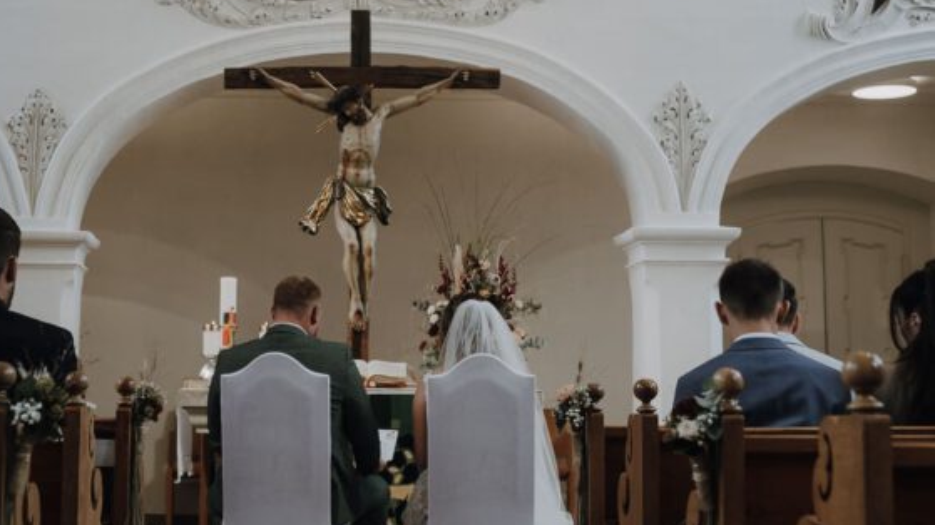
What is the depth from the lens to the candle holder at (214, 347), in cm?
943.0
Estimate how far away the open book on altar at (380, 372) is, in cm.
803.1
